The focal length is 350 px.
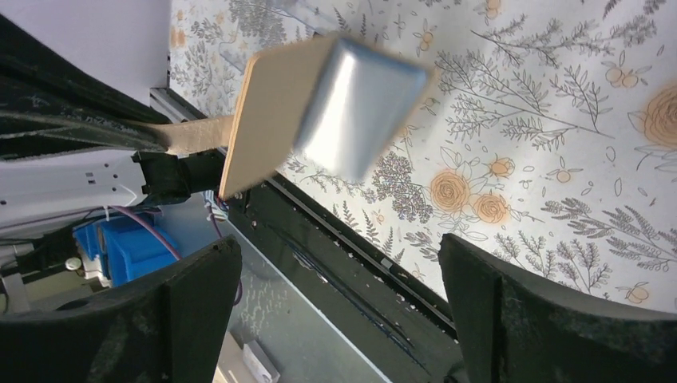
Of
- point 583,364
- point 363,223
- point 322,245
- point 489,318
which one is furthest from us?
point 322,245

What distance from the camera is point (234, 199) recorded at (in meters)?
0.602

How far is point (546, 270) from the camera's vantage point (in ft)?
0.955

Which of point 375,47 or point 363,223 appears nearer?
point 375,47

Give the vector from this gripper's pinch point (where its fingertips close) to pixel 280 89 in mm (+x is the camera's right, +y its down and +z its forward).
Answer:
(-34, -78, 44)

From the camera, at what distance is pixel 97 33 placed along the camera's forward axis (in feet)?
2.131

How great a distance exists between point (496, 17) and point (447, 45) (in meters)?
0.045

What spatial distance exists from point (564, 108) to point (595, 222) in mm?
90

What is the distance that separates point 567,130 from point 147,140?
0.284 meters

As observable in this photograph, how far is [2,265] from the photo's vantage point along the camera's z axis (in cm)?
71.4

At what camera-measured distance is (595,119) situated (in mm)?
248

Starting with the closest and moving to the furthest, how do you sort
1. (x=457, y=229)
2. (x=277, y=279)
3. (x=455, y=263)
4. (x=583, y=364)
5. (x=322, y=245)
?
(x=583, y=364), (x=455, y=263), (x=457, y=229), (x=322, y=245), (x=277, y=279)

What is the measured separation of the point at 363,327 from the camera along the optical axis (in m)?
0.452

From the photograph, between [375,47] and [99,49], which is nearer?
[375,47]

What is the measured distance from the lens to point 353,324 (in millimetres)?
463

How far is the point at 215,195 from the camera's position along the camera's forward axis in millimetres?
658

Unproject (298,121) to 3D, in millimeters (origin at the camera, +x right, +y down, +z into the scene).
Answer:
(-29, -50, 233)

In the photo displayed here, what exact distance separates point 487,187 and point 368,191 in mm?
138

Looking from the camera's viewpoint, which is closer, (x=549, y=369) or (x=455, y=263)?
(x=549, y=369)

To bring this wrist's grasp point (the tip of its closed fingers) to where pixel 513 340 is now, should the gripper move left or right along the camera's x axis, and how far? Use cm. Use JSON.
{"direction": "right", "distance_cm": 4.4}

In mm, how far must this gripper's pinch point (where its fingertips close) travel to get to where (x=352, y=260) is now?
303

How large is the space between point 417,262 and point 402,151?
12.3 cm

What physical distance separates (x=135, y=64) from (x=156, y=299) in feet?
2.657

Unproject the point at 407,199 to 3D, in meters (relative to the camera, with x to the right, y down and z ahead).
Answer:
(0.070, 0.004, 0.370)

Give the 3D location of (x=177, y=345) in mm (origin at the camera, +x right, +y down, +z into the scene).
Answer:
(-44, 40, 91)

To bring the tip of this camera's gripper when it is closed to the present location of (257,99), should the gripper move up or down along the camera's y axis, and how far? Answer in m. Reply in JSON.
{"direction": "up", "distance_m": 0.069}

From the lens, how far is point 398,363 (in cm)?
42.2
